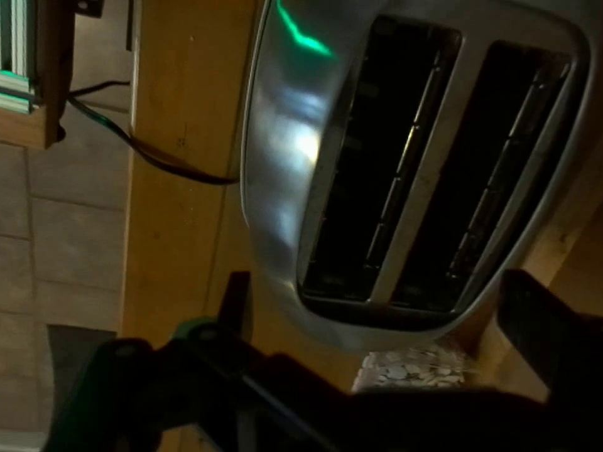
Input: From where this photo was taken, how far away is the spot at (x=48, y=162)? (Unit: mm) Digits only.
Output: 1194
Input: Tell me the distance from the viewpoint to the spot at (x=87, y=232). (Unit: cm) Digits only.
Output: 131.5
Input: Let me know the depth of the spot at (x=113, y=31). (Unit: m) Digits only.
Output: 1.056
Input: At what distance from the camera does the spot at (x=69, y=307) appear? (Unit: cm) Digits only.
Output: 145.5
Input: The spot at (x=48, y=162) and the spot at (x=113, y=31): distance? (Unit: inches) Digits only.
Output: 15.3
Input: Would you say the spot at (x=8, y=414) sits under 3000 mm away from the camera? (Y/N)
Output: Y
